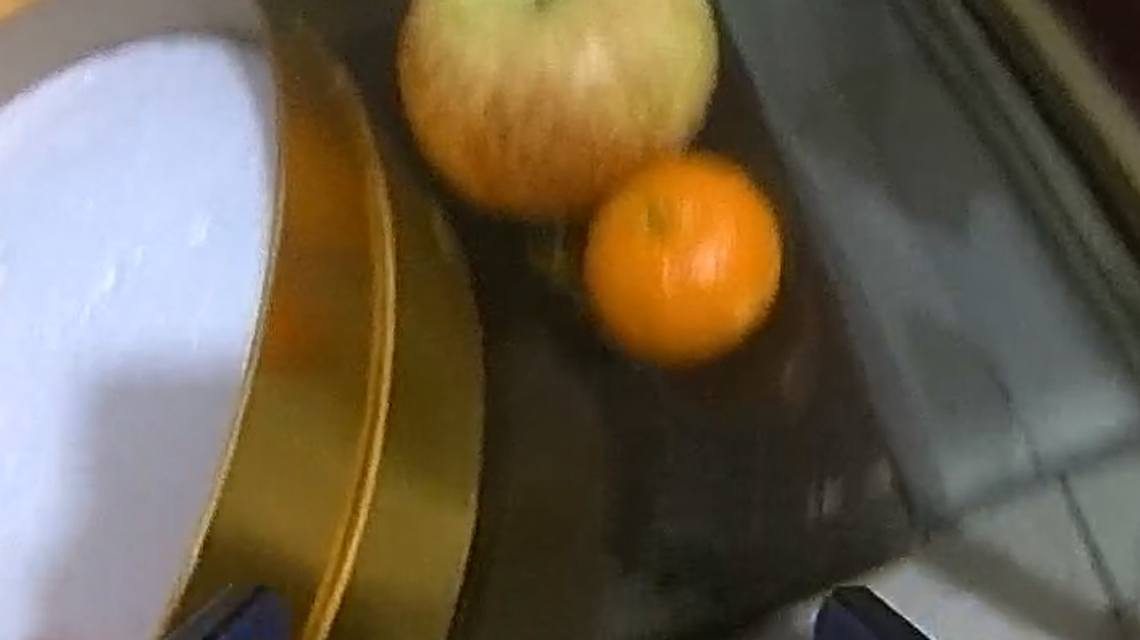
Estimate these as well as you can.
**Now find how far the orange located at x=687, y=241 is from the apple located at x=563, y=44. Give it in millimetres. Roughly is fine.**
54 millimetres

**Where along the depth axis is the apple, counting from the camera, in millimetres? Roughly is fine.**
273 millimetres

**Does the orange located at x=687, y=241 measure less than 25 millimetres from side to side? (yes/no)**
no

**At what distance from the camera does the orange located at x=687, y=241 appear, in millimetres? Roughly is fine.**
271 millimetres

